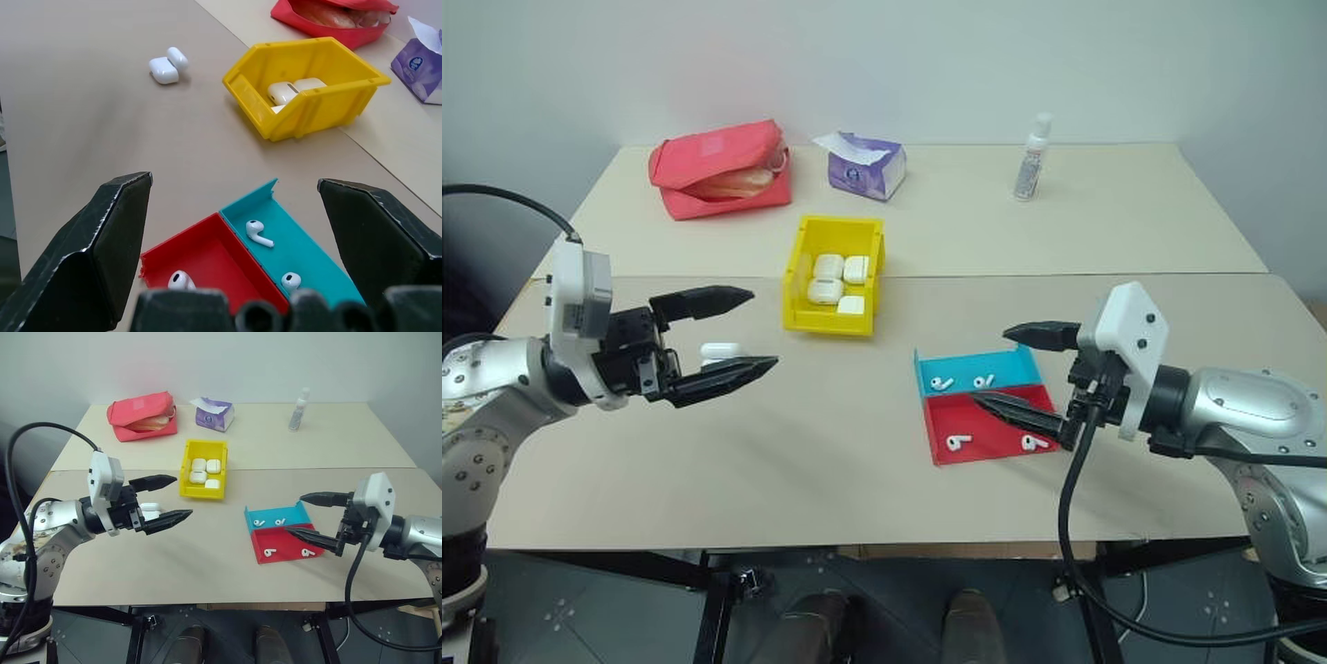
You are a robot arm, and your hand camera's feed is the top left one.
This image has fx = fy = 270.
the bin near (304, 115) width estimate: 156 mm
